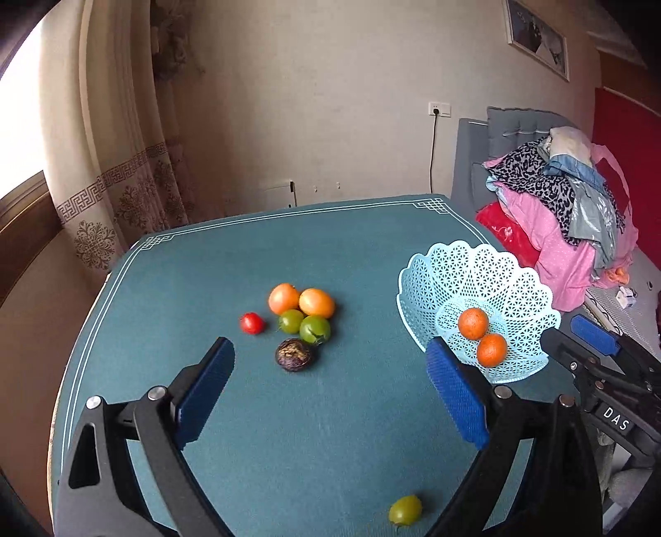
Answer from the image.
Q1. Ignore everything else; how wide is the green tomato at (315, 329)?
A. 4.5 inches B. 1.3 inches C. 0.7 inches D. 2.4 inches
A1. B. 1.3 inches

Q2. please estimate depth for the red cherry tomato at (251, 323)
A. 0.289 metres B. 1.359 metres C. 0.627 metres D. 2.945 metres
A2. A. 0.289 metres

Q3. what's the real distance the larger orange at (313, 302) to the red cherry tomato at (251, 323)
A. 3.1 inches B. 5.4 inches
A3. A. 3.1 inches

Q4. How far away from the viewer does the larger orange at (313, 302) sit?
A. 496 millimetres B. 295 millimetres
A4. B. 295 millimetres

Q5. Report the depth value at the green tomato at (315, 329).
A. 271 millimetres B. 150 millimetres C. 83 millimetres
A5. A. 271 millimetres

